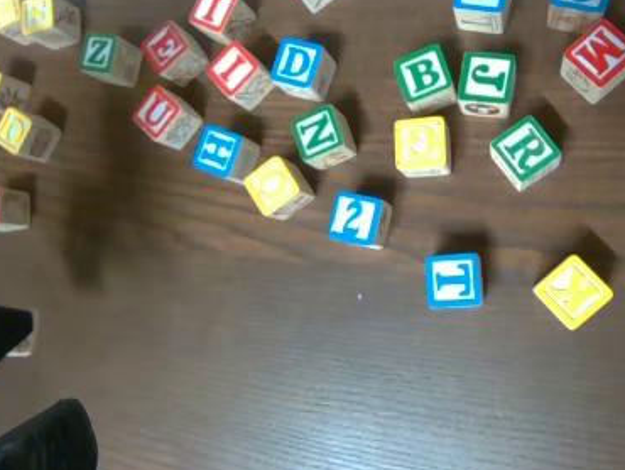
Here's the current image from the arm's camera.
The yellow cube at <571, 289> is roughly 0.030 m across.
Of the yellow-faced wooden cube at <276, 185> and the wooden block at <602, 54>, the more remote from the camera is the yellow-faced wooden cube.
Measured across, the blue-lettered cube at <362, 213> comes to 0.034 m.
